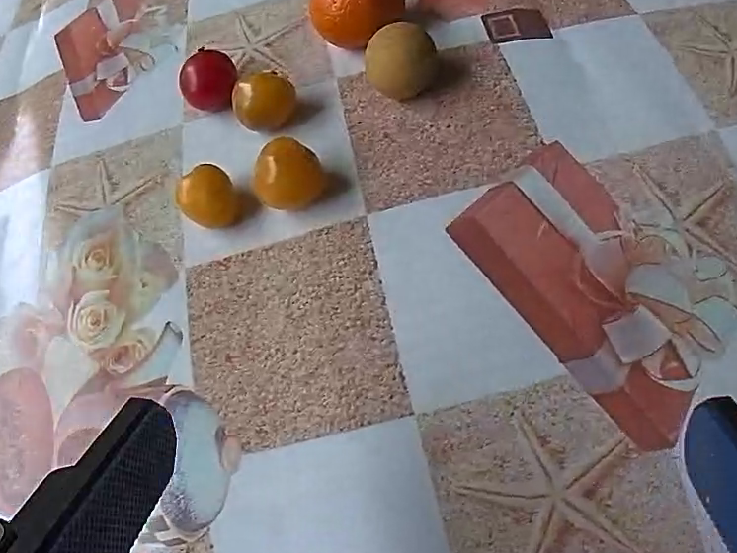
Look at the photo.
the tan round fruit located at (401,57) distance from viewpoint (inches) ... 7.9
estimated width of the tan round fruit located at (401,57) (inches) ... 1.0
